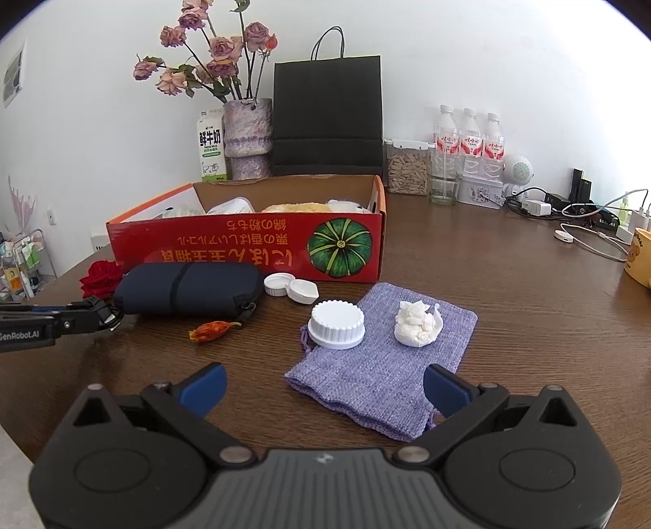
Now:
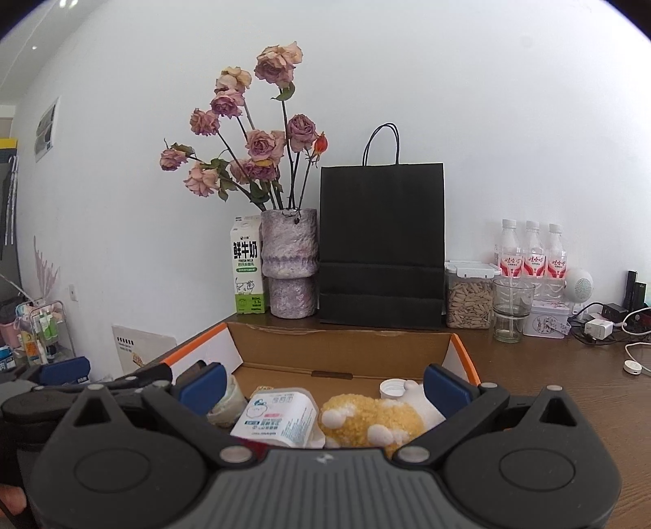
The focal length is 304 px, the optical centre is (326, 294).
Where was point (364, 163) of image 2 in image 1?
[313, 58]
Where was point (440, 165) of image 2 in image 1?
[378, 57]
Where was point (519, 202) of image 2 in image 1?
[458, 92]
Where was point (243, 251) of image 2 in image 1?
[208, 139]
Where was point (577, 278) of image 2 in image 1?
[516, 162]
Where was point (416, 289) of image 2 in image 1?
[357, 157]
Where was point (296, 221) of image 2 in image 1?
[253, 107]
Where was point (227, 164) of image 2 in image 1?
[193, 68]
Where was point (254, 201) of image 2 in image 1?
[216, 95]
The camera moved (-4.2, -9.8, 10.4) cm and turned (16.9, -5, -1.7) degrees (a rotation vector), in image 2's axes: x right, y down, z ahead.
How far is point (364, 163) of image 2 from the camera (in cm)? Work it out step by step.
In image 1: (313, 58)
Lens distortion: too large to triangulate
Depth ≈ 61.7 cm
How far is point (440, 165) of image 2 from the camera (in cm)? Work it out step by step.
In image 1: (378, 57)
Lens distortion: too large to triangulate
Depth ≈ 50.1 cm
